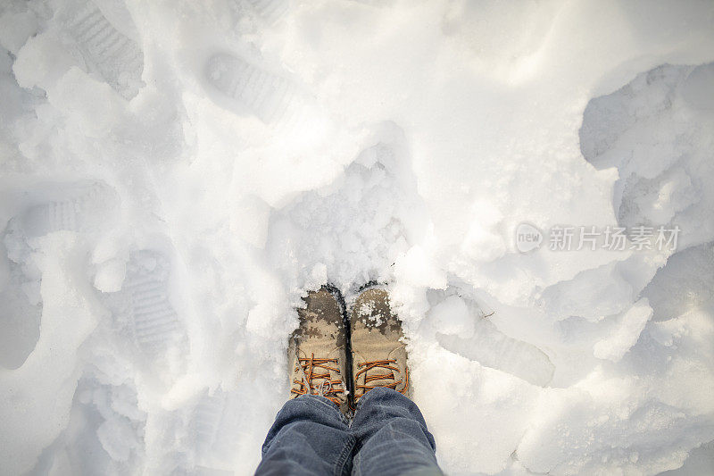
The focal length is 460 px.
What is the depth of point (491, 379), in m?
0.842
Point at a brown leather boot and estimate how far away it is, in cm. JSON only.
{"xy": [319, 350], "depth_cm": 89.2}
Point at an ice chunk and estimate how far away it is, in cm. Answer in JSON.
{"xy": [625, 332], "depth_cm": 80.3}
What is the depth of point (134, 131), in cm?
82.1
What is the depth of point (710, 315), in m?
0.833
